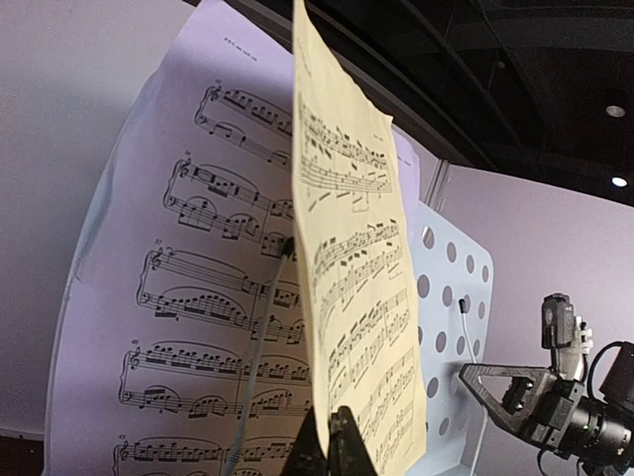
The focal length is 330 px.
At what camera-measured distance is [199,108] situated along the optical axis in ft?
0.540

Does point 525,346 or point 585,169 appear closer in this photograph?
point 525,346

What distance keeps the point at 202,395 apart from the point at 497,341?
78.9 cm

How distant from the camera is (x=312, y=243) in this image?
89 mm

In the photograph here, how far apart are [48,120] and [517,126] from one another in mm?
3577

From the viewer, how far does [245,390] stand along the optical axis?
6.62 inches

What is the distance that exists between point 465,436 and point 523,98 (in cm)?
310.3

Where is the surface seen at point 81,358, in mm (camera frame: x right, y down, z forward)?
(-109, 50, 117)

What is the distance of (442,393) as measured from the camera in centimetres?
28.0

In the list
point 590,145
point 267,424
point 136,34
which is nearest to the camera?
point 267,424

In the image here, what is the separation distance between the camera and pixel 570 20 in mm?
1211

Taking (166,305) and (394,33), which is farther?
(394,33)

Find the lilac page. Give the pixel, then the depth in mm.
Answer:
[178, 297], 152 mm

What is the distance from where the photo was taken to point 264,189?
187mm

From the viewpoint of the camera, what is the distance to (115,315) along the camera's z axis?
131mm

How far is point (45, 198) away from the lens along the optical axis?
352 millimetres

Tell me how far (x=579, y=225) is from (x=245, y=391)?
32.89 inches

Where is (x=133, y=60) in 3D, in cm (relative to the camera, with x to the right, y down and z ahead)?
(-30.4, -29.5, 41.0)
